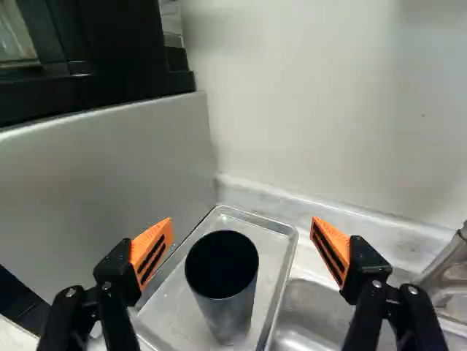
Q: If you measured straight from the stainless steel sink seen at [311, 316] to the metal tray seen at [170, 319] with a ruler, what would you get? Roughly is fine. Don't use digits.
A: thirty centimetres
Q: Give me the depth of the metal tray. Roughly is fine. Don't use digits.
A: thirty centimetres
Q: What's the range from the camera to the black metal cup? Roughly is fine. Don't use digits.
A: twenty-seven centimetres
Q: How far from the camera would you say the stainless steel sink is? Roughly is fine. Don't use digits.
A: thirty-nine centimetres
